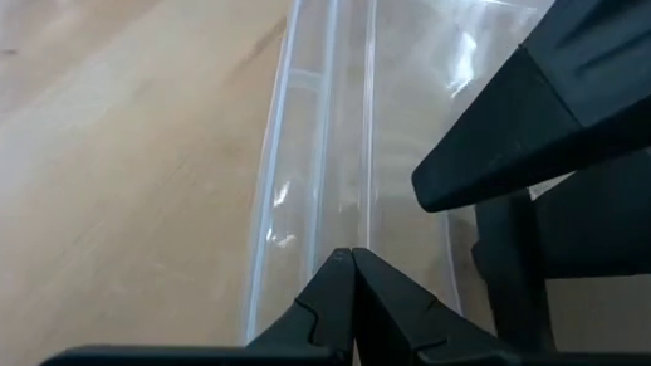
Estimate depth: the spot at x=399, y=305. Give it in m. Roughly 0.072 m
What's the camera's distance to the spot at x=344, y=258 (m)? Roughly 0.097 m
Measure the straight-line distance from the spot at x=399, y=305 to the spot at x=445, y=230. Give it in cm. Roughly 7.3 cm
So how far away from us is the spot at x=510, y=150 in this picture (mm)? Roughly 82 mm
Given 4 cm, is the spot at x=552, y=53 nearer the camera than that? No
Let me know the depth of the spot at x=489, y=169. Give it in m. Roughly 0.088 m
